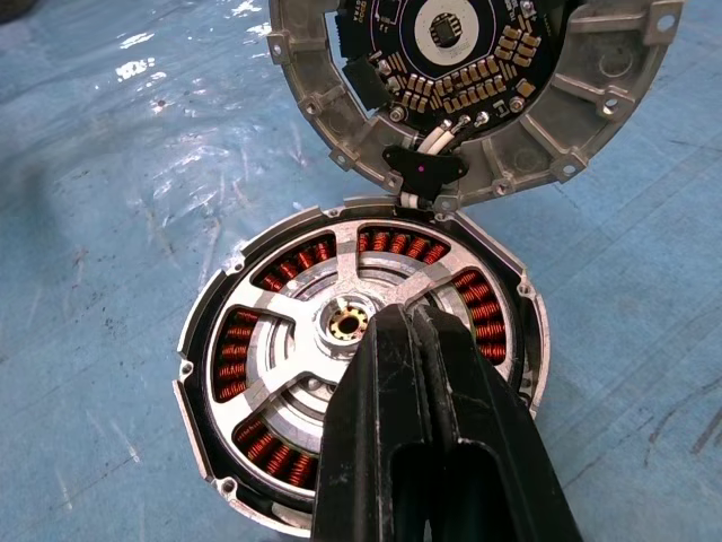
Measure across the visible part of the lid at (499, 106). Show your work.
Actual size ≈ 8.1 cm
Edges: (299, 106), (635, 106)
Size in pixels = 635 - 299 = 336 px
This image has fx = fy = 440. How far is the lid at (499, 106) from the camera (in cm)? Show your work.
Depth = focal length × actual size / size in pixels = 440 × 8.1 / 336 = 10.6 cm
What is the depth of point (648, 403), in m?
0.115
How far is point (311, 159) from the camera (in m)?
0.218
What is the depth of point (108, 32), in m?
0.406
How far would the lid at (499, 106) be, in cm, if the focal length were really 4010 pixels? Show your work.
Depth = focal length × actual size / size in pixels = 4010 × 8.1 / 336 = 96.7 cm
